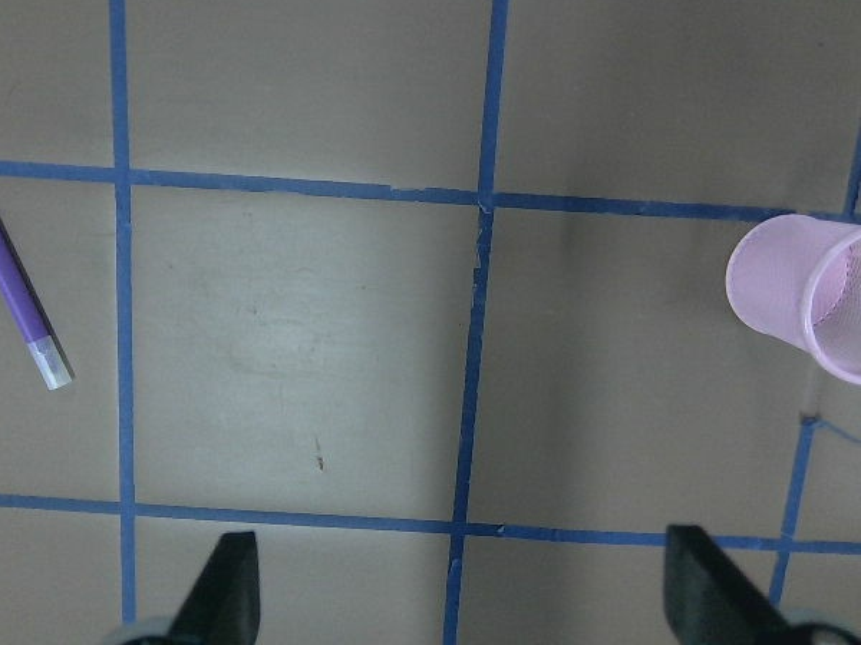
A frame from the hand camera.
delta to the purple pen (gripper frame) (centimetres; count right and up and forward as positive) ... -27.4, +3.0, +28.7
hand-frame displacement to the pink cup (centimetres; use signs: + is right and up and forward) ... +19.8, +4.0, +20.1
